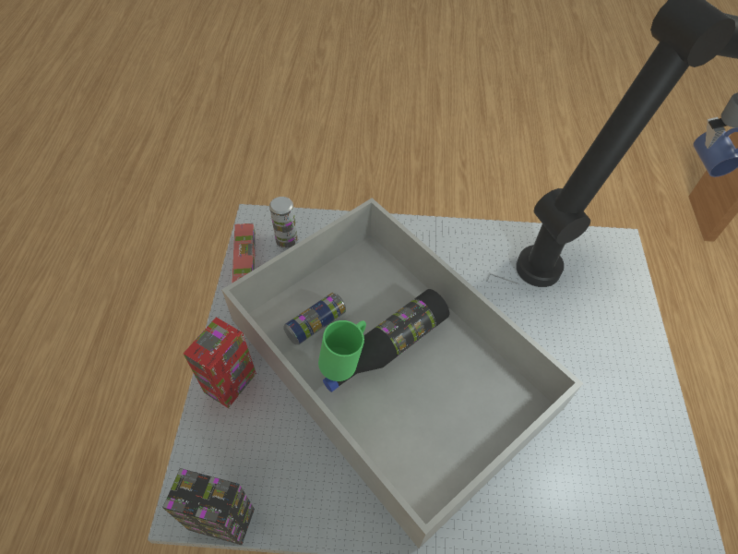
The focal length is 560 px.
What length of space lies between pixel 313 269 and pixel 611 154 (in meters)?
0.668

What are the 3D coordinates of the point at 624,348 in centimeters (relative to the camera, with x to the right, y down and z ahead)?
(55.0, 15.4, 121.5)

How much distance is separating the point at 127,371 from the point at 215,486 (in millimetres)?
1440

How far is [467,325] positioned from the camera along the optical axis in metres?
1.238

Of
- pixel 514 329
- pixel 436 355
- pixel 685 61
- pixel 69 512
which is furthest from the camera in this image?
pixel 69 512

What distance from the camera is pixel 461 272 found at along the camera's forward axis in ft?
4.346

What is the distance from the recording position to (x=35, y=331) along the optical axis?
223.9cm

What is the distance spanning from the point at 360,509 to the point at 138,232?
1.942m

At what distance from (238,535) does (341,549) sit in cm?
18.0

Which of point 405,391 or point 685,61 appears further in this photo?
point 405,391

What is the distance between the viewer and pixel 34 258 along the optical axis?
96.36 inches

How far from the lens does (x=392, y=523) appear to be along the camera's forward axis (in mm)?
1003

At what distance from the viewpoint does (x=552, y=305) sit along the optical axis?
127.6 cm

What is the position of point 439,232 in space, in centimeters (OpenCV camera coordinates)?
(17.5, -11.1, 139.6)

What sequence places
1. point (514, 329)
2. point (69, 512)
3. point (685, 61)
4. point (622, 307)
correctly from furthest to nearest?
point (69, 512)
point (622, 307)
point (514, 329)
point (685, 61)

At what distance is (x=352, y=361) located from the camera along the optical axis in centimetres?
103.4

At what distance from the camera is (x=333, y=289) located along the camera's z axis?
128.7 centimetres

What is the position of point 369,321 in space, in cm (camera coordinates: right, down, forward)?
(0.1, 9.8, 123.9)

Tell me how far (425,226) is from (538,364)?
46.5 centimetres

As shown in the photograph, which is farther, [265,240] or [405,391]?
[265,240]

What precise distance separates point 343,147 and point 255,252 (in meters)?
1.665

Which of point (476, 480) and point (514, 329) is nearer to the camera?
point (476, 480)

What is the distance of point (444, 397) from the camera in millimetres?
1139
